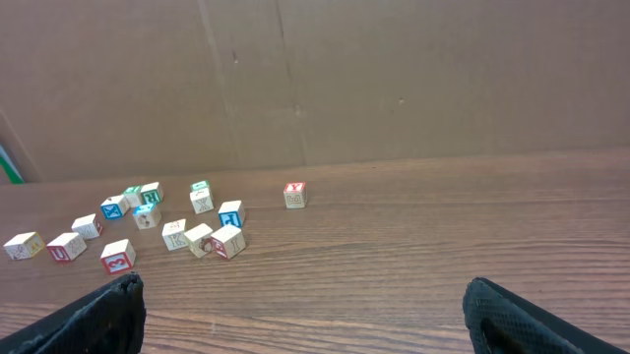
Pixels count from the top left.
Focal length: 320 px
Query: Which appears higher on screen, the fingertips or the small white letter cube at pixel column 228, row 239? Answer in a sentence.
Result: The small white letter cube at pixel column 228, row 239 is higher in the 2D image.
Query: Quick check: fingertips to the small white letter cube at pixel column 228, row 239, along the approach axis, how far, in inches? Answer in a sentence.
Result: The axial distance from the jaws to the small white letter cube at pixel column 228, row 239 is 10in.
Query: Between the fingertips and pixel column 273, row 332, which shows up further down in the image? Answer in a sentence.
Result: Pixel column 273, row 332 is further down in the image.
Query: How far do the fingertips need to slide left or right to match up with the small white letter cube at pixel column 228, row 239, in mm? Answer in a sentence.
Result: For the fingers to line up with the small white letter cube at pixel column 228, row 239, the hand should shift 109mm left.
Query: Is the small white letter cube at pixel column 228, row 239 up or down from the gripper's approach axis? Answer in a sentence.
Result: In the end effector's frame, the vertical direction toward the small white letter cube at pixel column 228, row 239 is down.
